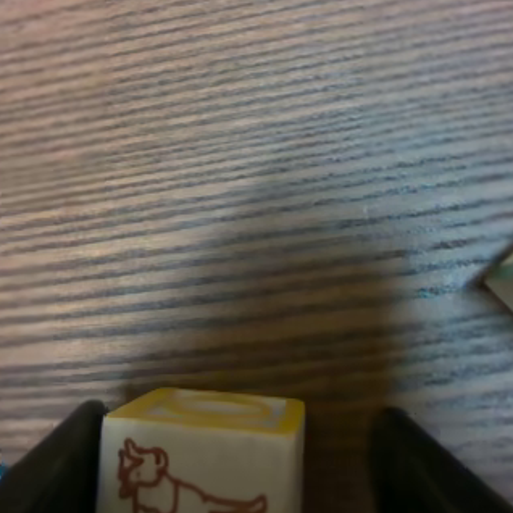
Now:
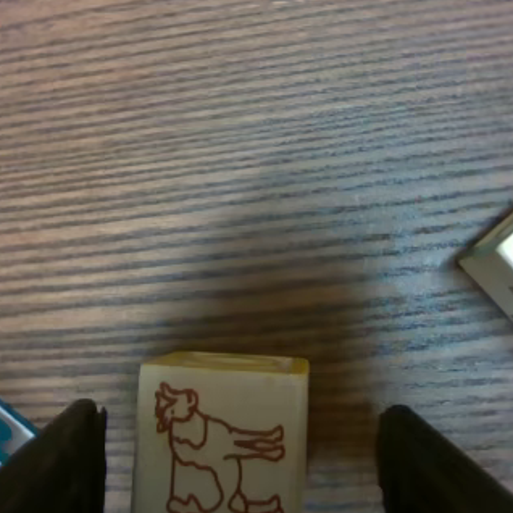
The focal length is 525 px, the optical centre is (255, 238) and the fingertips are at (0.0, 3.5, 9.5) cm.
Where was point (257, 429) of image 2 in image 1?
[236, 498]
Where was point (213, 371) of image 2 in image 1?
[186, 427]
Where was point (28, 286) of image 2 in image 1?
[2, 317]
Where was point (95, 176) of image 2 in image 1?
[73, 193]
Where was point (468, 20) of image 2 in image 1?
[488, 2]
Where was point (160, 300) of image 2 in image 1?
[146, 331]
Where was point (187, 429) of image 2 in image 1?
[155, 496]
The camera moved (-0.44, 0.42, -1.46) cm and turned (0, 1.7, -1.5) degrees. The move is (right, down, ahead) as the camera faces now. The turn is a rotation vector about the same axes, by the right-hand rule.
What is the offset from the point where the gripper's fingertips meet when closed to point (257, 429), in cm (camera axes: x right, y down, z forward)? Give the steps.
Match in image 1: (236, 498)
Lens distortion: small
Corrected for the turn = (236, 498) rotated by (0, -1.7, 1.5) degrees = (214, 498)
Shift in y = 498 - 429 = 69 px
Pixels from centre = 498 - 238 = 260 px
Depth = (focal length * move down - pixels from centre * move ahead) / shift = (525 * 0.42 - 260 * (-1.46)) / 69 = (220.5 - (-379.6)) / 69 = 600.1 / 69 = 8.7 cm
Right of the camera = (x - centre x) * depth / focal length = (257 - 255) * 8.7 / 525 = 0.0 cm
Down from the camera = (y - centre y) * depth / focal length = (429 - 238) * 8.7 / 525 = 3.2 cm
From the fingertips = (right, down, depth) - fingertips = (0.0, 3.2, 8.7) - (0.0, 3.5, 9.5) = (0.0, -0.3, -0.8) cm
Would closing now pinch that exact spot? yes
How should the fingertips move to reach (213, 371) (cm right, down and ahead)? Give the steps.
Match in image 1: (186, 427)
Lens distortion: small
Corrected for the turn = (186, 427) rotated by (0, -1.7, 1.5) degrees = (165, 426)
Shift in y = 426 - 371 = 55 px
Pixels from centre = 426 - 238 = 188 px
Depth = (focal length * move down - pixels from centre * move ahead) / shift = (525 * 0.42 - 188 * (-1.46)) / 55 = (220.5 - (-274.48)) / 55 = 494.98 / 55 = 9.0 cm
Right of the camera = (x - centre x) * depth / focal length = (213 - 255) * 9.0 / 525 = -0.7 cm
Down from the camera = (y - centre y) * depth / focal length = (371 - 238) * 9.0 / 525 = 2.3 cm
From the fingertips = (right, down, depth) - fingertips = (-0.7, 2.3, 9.0) - (0.0, 3.5, 9.5) = (-0.7, -1.2, -0.5) cm
Would closing now pinch that exact spot? maybe
